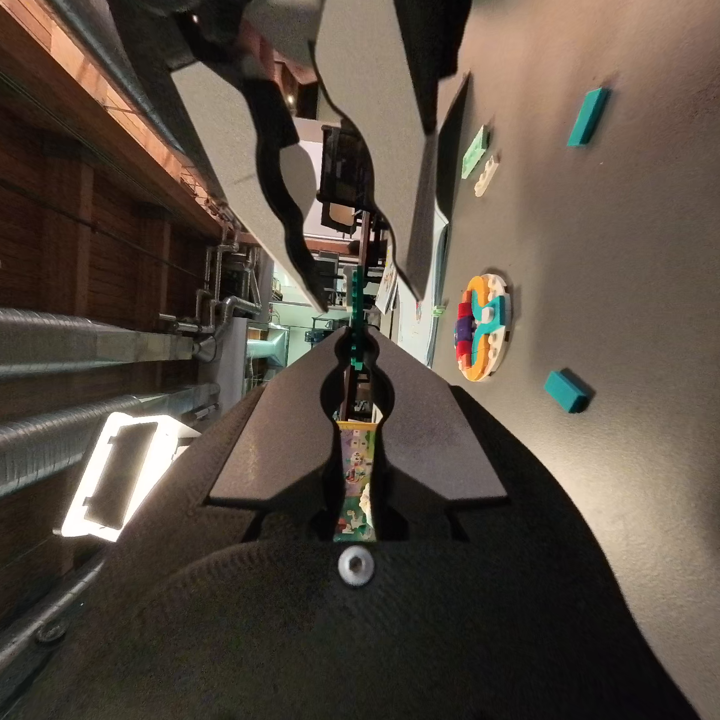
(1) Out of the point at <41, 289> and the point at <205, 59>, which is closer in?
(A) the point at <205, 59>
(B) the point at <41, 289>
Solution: A
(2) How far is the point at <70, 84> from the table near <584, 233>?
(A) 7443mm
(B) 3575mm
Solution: B
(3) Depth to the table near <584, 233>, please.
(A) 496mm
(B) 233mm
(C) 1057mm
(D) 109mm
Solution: D
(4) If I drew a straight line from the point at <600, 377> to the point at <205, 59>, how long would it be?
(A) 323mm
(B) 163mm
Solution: B
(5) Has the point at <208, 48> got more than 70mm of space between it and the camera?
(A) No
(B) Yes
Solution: B
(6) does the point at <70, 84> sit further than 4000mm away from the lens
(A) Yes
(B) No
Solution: B
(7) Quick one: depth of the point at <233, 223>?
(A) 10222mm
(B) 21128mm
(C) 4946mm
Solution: C
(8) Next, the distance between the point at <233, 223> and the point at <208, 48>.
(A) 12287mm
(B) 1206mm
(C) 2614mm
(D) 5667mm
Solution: D
